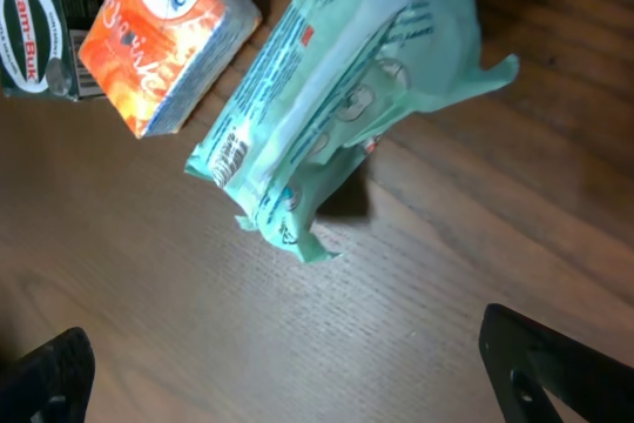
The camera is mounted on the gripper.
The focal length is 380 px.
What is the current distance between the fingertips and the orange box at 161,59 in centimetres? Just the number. 11.5
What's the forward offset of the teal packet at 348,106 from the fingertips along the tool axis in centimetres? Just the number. 4.5
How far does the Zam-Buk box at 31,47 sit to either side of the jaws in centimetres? left: 12.2
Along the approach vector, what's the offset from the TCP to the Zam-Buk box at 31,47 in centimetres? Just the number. 13.2
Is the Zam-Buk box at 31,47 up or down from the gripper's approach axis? up
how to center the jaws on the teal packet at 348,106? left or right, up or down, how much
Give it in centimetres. right: 2.2, up: 5.2
